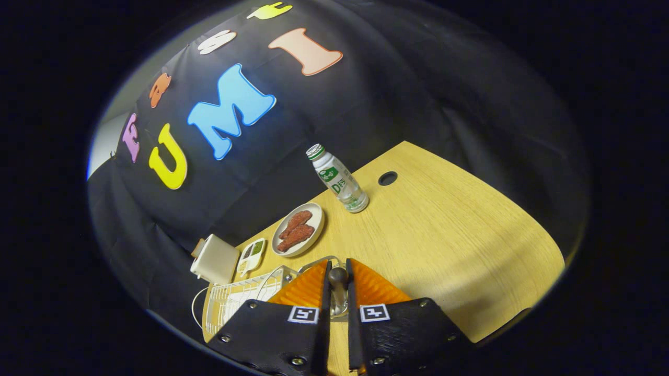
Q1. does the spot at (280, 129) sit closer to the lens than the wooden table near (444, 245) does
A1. No

